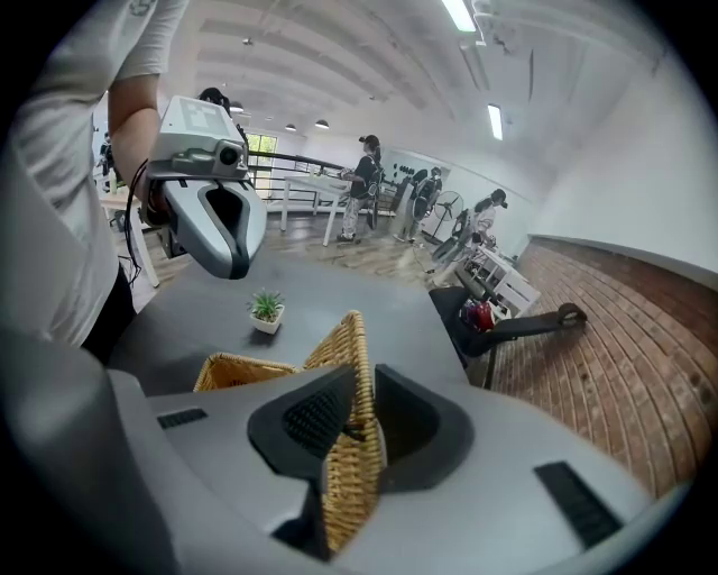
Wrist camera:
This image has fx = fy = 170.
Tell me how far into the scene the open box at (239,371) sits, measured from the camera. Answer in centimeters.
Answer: 18 cm.
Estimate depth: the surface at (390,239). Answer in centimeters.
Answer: 343 cm.
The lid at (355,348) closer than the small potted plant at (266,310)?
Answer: Yes.
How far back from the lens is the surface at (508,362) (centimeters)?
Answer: 113 cm.
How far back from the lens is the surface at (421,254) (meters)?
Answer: 3.29 m.
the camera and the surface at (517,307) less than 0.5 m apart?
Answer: No.
